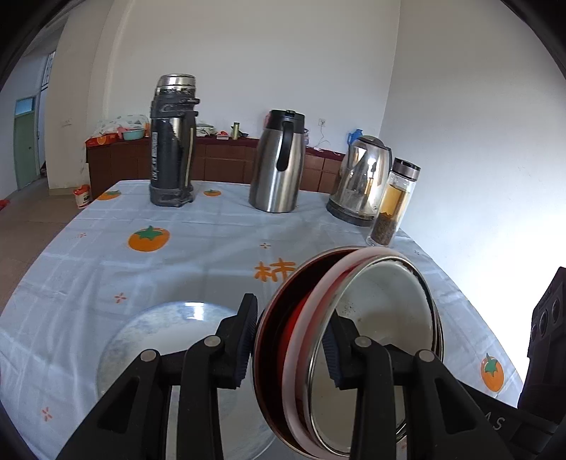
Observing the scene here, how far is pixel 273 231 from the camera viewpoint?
0.47 metres

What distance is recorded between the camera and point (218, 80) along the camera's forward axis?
6.028 ft

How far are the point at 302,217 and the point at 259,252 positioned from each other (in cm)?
20.3

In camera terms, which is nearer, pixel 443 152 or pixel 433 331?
pixel 433 331

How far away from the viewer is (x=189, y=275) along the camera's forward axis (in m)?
0.31

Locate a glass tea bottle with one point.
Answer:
(393,205)

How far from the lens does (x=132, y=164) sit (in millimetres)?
1820

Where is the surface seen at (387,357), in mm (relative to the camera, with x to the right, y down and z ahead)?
(38, 42, 67)

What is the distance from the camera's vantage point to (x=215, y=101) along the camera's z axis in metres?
1.97

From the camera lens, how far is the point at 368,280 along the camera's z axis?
133mm

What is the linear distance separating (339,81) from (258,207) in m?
2.44

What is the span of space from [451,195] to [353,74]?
1.82 meters

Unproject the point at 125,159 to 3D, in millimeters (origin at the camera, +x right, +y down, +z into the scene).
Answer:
(-1746, -915, 1760)

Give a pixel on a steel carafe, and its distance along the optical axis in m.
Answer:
(278, 163), 0.454 m

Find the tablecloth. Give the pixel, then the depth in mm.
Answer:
[198, 248], 371 mm

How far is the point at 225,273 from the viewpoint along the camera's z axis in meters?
0.33

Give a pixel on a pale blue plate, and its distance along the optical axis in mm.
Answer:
(152, 329), 186 mm

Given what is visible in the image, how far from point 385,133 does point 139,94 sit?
3089 mm

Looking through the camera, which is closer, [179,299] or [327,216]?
[179,299]

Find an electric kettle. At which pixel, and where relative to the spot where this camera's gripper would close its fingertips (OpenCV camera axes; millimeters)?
(364, 180), offset (218, -207, 422)

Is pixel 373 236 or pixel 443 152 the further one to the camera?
pixel 443 152

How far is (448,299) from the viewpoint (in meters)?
0.36

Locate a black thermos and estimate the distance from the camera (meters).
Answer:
[172, 142], 0.412 meters
